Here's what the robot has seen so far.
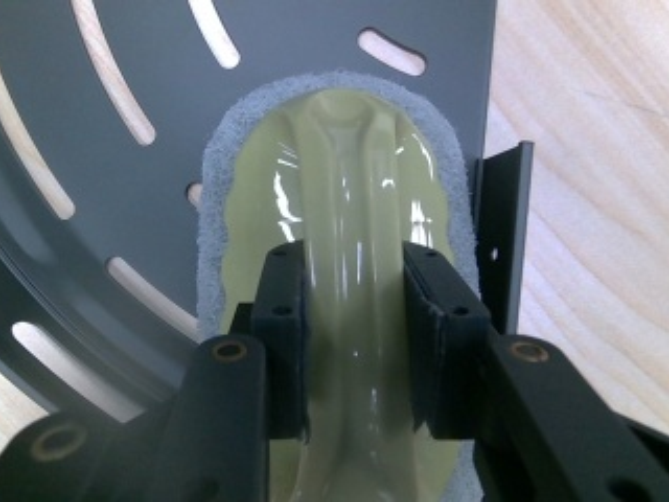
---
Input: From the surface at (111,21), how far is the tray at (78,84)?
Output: 2.5 centimeters
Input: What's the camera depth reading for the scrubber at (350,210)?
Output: 9.0 centimeters
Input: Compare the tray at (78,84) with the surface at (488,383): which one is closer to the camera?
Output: The surface at (488,383)
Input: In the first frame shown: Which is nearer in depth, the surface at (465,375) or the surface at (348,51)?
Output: The surface at (465,375)
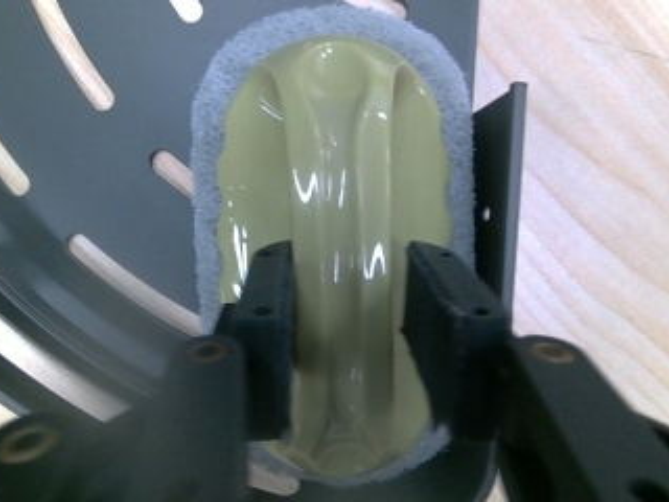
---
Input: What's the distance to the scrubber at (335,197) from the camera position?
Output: 9.3 centimeters
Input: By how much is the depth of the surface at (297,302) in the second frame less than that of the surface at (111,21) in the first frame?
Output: 6.1 centimeters
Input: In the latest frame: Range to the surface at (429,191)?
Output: 10.7 centimeters
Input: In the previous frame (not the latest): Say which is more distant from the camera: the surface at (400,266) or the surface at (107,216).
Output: The surface at (107,216)
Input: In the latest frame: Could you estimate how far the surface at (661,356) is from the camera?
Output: 16.2 centimeters
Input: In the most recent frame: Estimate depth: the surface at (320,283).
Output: 9.3 centimeters
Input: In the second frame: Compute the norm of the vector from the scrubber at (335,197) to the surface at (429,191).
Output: 2.6 centimeters
